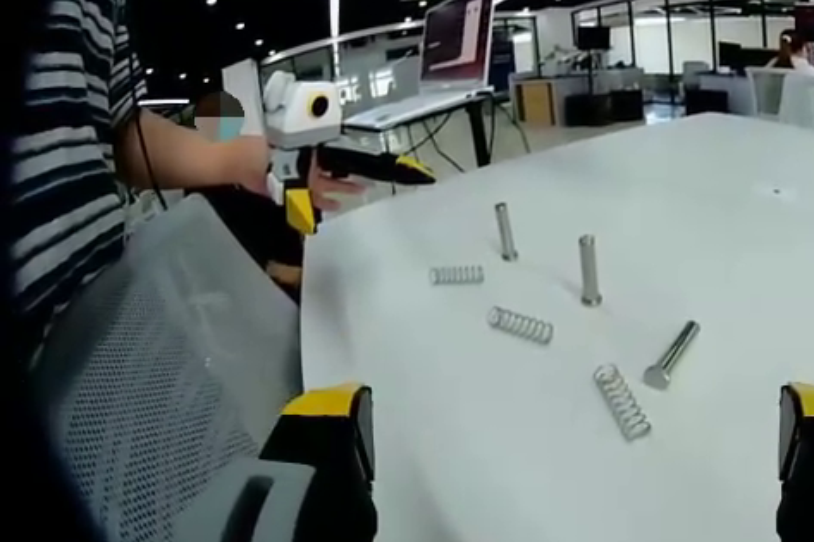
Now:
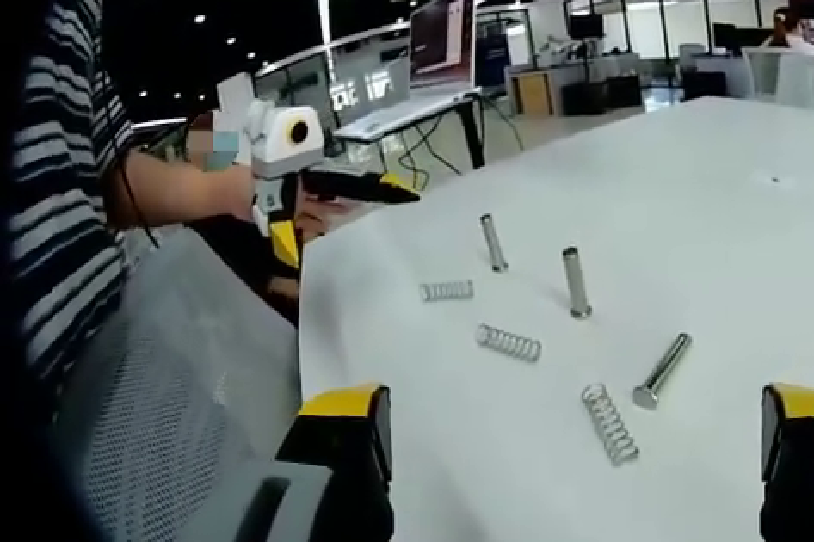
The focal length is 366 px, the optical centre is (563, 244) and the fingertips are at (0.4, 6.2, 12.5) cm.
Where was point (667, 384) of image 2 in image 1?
[678, 366]
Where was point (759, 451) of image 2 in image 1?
[776, 450]
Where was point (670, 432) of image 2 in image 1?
[680, 412]
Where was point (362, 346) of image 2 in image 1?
[368, 326]
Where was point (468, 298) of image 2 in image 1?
[478, 283]
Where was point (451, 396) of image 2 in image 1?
[462, 373]
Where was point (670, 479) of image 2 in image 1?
[678, 460]
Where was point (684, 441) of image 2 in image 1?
[693, 421]
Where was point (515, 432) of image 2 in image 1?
[527, 409]
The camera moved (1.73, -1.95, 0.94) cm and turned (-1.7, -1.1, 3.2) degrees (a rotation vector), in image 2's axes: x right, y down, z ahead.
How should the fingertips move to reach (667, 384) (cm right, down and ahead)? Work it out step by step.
Match in image 1: (678, 366)
Lens distortion: small
With the camera's turn undone = (678, 366) rotated by (1.7, 1.1, -3.2) degrees = (691, 348)
Parallax in y = 348 - 384 = -36 px
Pixels from centre = 348 - 244 = 104 px
Depth = (focal length × move down - pixels from centre × move ahead) / parallax = (366 × (-1.95) - 104 × 0.94) / (-36) = (-713.7 - 97.76) / (-36) = -811.46 / (-36) = 22.5 cm
Right of the camera ≈ 7.0 cm
Down from the camera ≈ 9.4 cm
From the fingertips = (right, down, depth) - fingertips = (7.0, 9.4, 22.5) - (0.4, 6.2, 12.5) = (6.6, 3.2, 10.0) cm
Between the fingers? no
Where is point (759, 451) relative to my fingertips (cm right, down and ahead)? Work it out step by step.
Match in image 1: (776, 450)
Lens distortion: too large to triangulate
Depth by eye ≈ 15.8 cm
Right of the camera ≈ 11.0 cm
Down from the camera ≈ 11.6 cm
From the fingertips = (right, down, depth) - fingertips = (11.0, 11.6, 15.8) - (0.4, 6.2, 12.5) = (10.6, 5.4, 3.3) cm
Between the fingers? no
